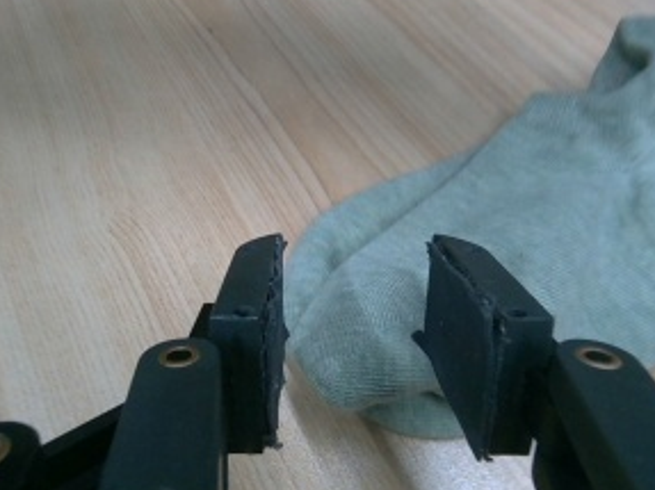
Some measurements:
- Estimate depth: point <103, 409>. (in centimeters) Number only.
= 12.8
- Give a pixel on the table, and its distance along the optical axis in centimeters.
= <81, 142>, 17.2 centimeters
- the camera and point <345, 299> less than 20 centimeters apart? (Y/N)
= Y
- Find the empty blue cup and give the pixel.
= Empty blue cup not visible
